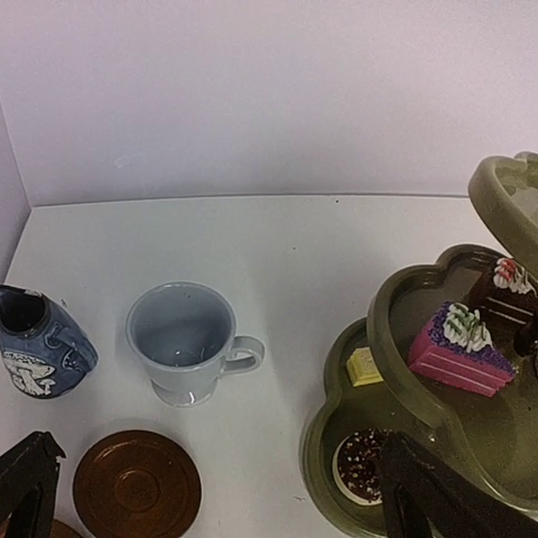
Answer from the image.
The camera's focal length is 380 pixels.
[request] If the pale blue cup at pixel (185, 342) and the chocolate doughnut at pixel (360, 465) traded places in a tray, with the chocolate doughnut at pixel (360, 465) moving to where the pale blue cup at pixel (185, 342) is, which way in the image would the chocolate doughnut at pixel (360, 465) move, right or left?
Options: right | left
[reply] left
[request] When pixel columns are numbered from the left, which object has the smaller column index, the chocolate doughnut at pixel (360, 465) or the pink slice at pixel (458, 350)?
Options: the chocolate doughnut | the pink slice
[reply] the chocolate doughnut
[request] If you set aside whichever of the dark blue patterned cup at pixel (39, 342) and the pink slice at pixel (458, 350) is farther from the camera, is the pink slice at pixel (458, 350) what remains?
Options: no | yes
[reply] yes
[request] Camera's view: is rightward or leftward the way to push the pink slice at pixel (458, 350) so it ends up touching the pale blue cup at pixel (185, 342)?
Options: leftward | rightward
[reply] leftward
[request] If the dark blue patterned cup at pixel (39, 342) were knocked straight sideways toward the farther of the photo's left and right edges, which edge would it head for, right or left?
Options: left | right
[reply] right
